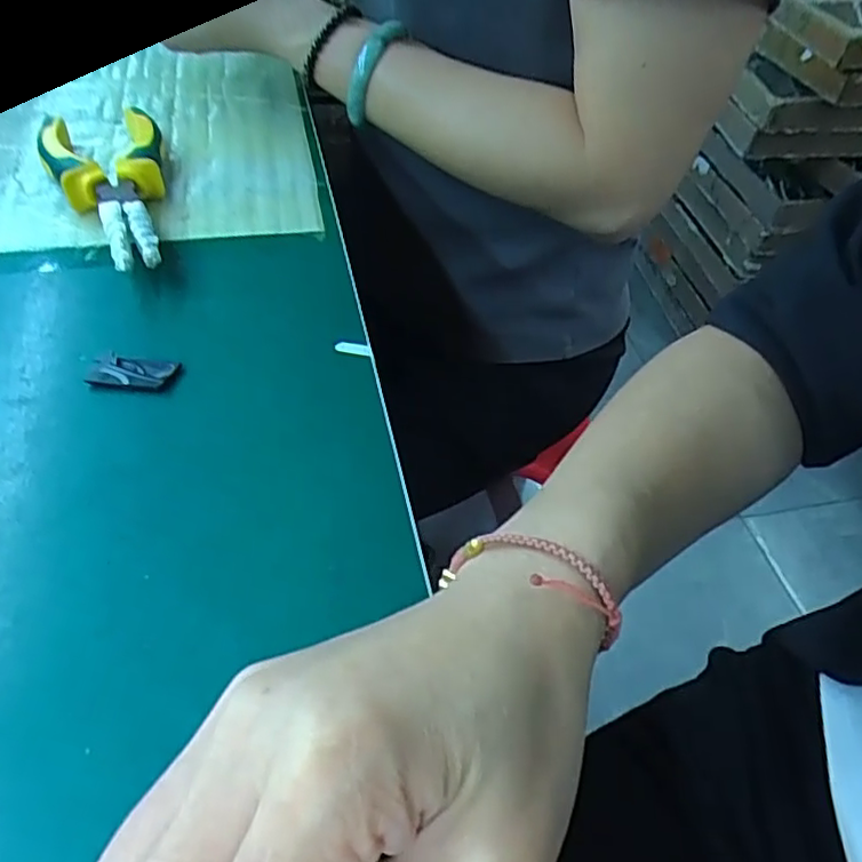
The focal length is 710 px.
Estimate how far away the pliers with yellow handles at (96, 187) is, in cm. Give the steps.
Edges: (127, 107), (126, 272)
True size ≈ 8.6 cm
Size in pixels = sqrt((127 - 126)^2 + (272 - 107)^2) = 165 px
Distance from the camera = focal length * true size / size in pixels = 710 * 8.6 / 165 = 37.0 cm
